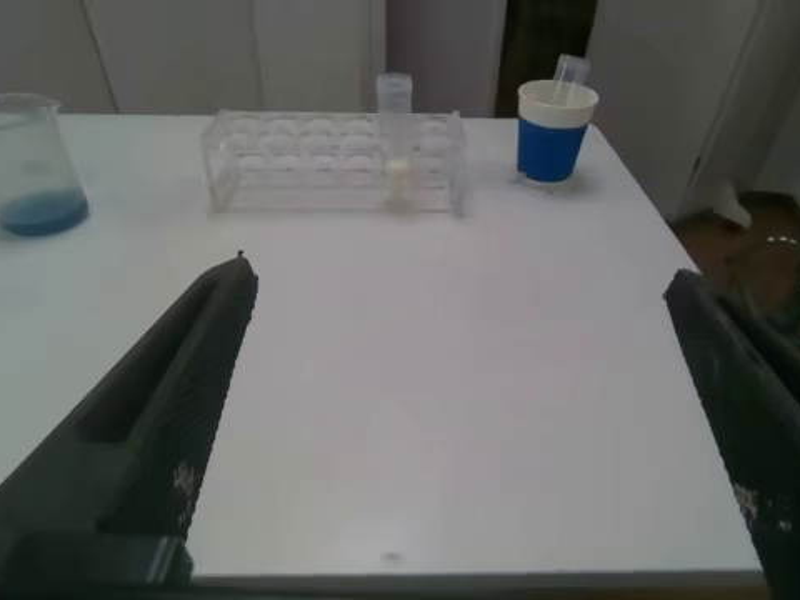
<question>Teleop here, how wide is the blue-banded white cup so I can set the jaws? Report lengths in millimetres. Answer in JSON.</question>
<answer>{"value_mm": 63}</answer>
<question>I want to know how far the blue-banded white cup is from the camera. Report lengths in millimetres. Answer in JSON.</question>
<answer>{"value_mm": 550}</answer>
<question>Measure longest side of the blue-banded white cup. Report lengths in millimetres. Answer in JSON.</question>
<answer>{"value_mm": 99}</answer>
